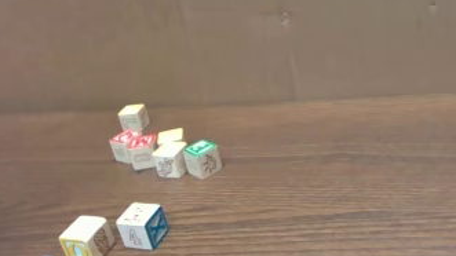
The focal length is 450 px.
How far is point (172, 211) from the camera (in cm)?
45.1
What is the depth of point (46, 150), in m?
0.635
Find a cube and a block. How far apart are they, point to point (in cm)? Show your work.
Cube: at (203, 153), depth ~ 49.0 cm
Block: at (86, 238), depth ~ 38.5 cm
Gap across the image ~ 10.7 cm
Depth gap = 49.0 - 38.5 = 10.5 cm
Total distance = sqrt(gap across the image**2 + depth gap**2) = sqrt(10.7**2 + 10.5**2) = 15.0 cm
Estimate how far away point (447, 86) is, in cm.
59.1
